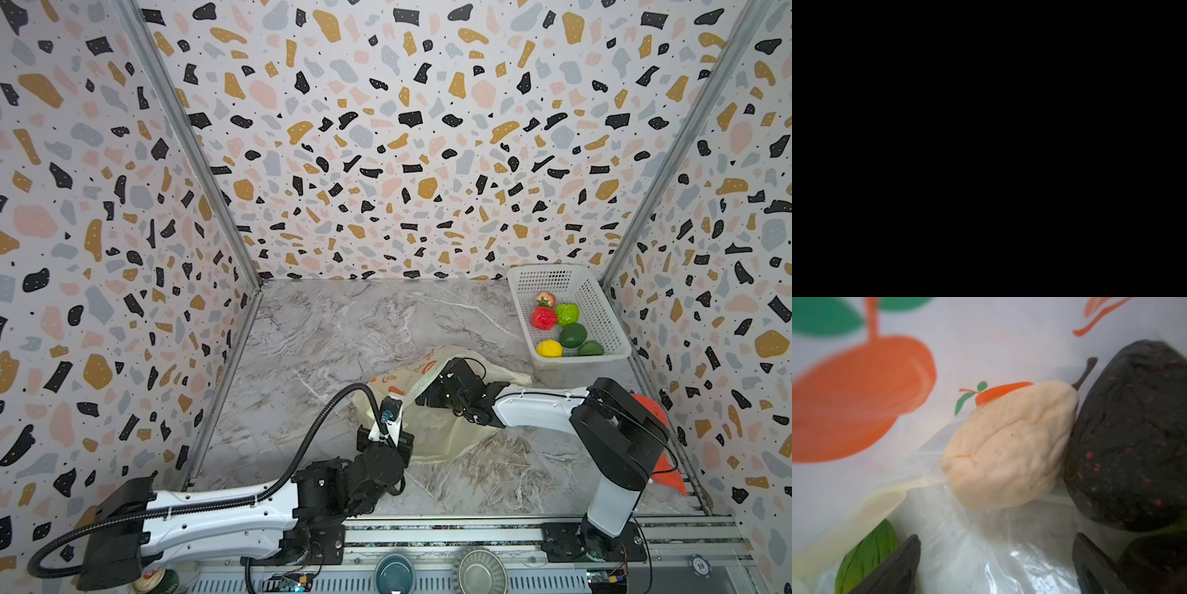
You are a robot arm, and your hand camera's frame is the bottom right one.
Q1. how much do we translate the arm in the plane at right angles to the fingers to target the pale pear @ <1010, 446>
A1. Go 0.3 inches right and 2.0 inches up.

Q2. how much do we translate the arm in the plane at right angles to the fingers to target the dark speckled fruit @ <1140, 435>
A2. Go 2.2 inches right and 2.4 inches up.

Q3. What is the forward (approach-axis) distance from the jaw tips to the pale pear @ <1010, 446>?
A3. 0.4 inches forward.

